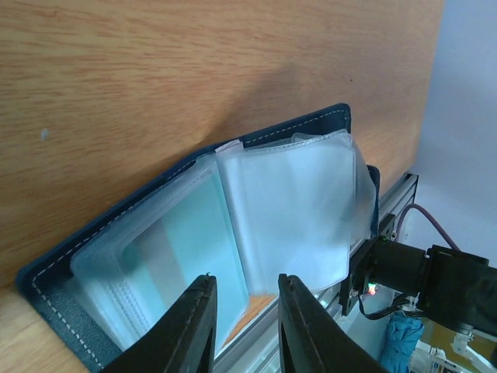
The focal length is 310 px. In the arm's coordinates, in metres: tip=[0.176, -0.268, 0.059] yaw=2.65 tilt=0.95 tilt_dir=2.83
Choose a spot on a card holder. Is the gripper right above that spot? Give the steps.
Card holder: at (45, 281)
Going straight down, the gripper lands at: (173, 256)
Gap right in the image ≈ -0.040 m
Gap up in the image ≈ 0.006 m, ignoring height (the point only appears below the landing spot because of the viewpoint)
Image right, in the arm's axes = (cos(yaw), sin(yaw)) = (cos(2.65), sin(2.65)) = (-0.882, 0.472)
Image up, in the arm's axes = (-sin(yaw), cos(yaw)) = (-0.472, -0.882)
Move = gap right · image right + gap up · image up = -0.040 · (-0.882, 0.472) + 0.006 · (-0.472, -0.882) = (0.032, -0.024) m
Target = tip + move = (0.176, -0.268) + (0.032, -0.024) = (0.208, -0.292) m
Distance to move = √(0.032² + (-0.024)²) = 0.040 m
Lined up (within 0.02 m)? 0.040 ≥ 0.02, so no
